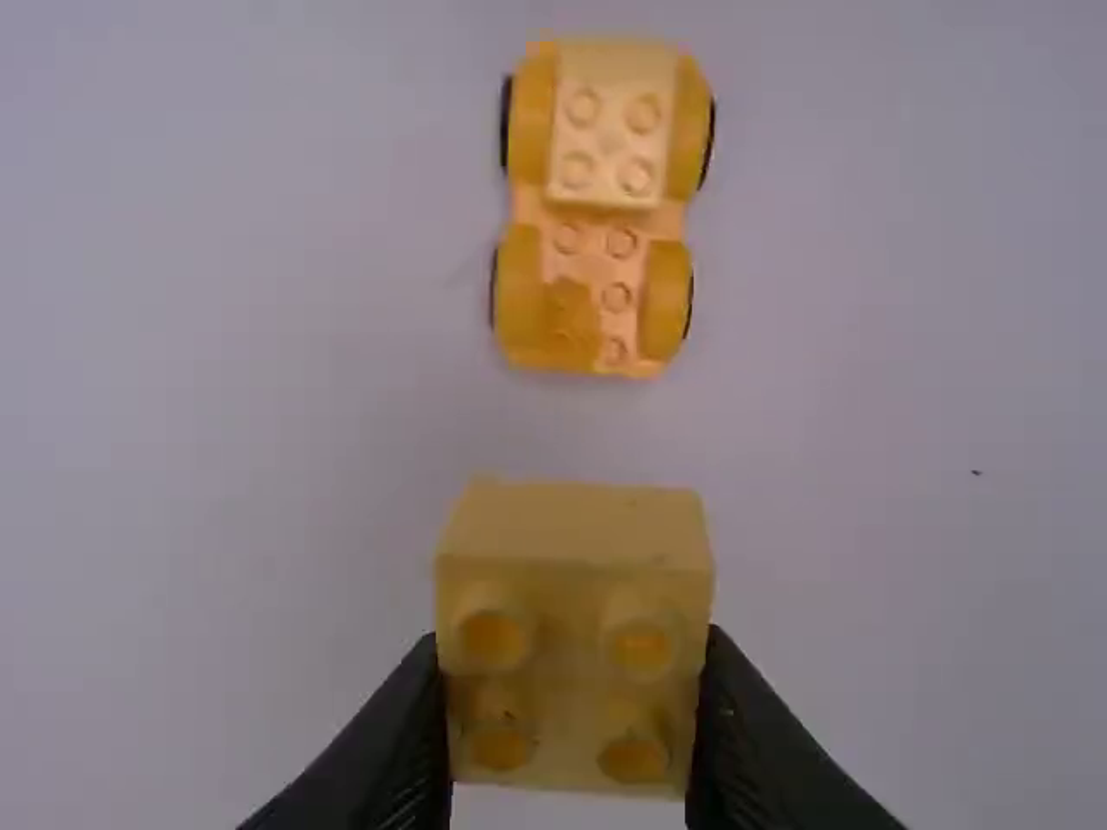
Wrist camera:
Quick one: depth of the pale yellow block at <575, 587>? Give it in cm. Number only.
7.7
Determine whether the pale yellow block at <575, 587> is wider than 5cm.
nope
